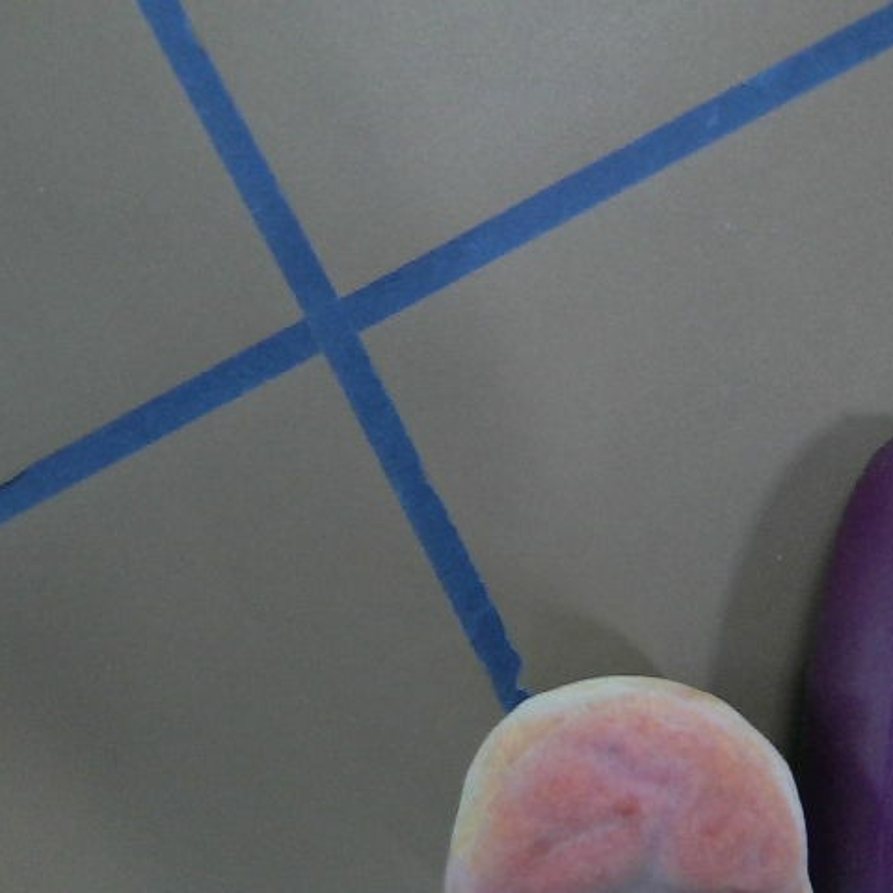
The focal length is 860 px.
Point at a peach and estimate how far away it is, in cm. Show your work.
Pixel: (620, 782)
Opposite edges: (464, 785), (793, 785)
Size in pixels = 793 - 464 = 329 px
Actual size ≈ 6.5 cm
Distance from the camera = focal length · actual size / size in pixels = 860 · 6.5 / 329 = 17.0 cm
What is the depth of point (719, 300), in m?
0.21
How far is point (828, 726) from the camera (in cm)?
18.7
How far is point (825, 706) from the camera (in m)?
0.19
